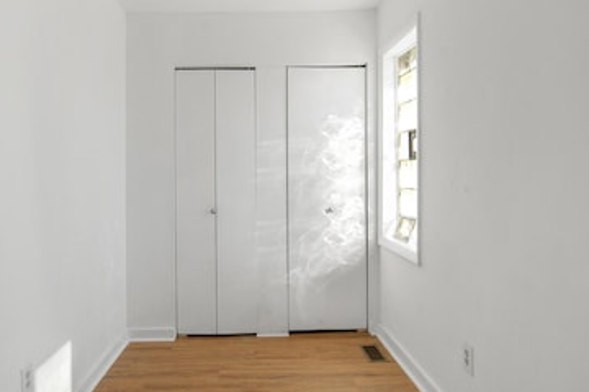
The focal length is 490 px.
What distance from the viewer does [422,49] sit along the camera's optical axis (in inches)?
112

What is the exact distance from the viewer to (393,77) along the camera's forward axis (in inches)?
143

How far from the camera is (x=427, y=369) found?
287 cm

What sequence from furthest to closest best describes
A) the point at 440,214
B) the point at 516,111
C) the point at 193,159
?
the point at 193,159 > the point at 440,214 > the point at 516,111

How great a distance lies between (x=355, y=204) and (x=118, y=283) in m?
1.87

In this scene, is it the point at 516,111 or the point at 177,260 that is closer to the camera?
the point at 516,111

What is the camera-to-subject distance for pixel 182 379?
3.00 m

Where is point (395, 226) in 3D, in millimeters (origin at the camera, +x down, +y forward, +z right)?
(215, 3644, 723)

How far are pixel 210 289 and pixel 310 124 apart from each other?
4.91ft

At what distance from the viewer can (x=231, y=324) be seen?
380cm

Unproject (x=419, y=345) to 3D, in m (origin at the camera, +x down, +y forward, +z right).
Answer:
(0.88, 3.00, 0.73)

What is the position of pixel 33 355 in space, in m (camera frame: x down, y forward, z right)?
(0.70, 2.10, -1.16)

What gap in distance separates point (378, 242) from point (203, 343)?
152 cm

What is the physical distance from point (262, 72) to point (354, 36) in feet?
2.52

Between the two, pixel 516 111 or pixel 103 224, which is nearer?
pixel 516 111

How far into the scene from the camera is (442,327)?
2632mm

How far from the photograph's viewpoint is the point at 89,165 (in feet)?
9.43

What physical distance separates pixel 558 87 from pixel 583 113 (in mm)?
153

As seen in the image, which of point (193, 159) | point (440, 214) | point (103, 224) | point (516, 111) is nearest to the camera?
point (516, 111)

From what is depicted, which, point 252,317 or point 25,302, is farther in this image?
point 252,317

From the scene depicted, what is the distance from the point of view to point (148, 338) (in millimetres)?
3687

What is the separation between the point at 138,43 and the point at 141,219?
4.49ft

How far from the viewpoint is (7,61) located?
6.11ft
